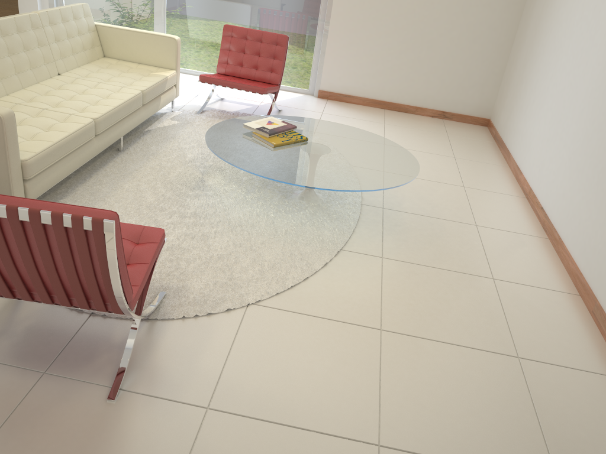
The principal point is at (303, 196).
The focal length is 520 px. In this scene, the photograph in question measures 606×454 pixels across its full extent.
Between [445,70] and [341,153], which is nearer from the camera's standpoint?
[341,153]

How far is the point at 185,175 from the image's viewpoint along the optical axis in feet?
13.0

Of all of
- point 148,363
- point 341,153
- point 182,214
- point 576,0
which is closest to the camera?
point 148,363

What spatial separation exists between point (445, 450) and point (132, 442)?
47.8 inches

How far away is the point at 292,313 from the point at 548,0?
4014 millimetres

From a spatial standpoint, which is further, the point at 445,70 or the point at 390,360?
the point at 445,70

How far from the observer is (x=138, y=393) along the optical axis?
2.14 meters

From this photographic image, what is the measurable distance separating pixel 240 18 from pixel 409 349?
15.7ft

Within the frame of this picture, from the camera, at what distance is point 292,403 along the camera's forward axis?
2.19 m

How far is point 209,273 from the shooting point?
2913 millimetres

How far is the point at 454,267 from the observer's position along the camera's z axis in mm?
3323

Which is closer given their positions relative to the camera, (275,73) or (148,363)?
(148,363)

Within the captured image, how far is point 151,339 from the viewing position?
2418mm

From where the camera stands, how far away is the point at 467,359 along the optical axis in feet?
8.47

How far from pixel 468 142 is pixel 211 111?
2751mm

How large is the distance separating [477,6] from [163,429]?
5.33 m

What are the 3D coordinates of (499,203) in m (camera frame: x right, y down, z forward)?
(1.61, 0.06, 4.30)

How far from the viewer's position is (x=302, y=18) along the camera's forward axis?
6.09 m

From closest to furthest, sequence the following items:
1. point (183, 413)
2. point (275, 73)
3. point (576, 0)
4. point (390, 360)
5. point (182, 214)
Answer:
point (183, 413) < point (390, 360) < point (182, 214) < point (576, 0) < point (275, 73)

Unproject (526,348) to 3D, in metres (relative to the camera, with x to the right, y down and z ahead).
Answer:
(1.16, 0.79, 2.71)

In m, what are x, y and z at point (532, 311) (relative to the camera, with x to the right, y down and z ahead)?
(1.32, 0.66, 3.01)

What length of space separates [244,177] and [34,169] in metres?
1.53

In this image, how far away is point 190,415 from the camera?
6.80 feet
